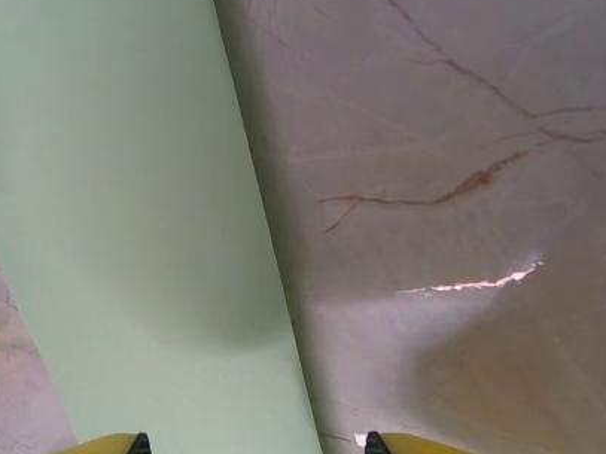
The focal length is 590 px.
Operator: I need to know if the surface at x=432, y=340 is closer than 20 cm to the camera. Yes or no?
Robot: yes
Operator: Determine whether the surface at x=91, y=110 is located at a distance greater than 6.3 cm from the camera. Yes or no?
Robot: yes
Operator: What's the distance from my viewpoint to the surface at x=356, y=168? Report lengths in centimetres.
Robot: 8.3 cm, roughly.
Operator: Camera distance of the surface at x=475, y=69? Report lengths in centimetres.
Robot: It's 7.0 cm away.
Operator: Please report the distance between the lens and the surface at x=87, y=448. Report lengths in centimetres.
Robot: About 7.9 cm.
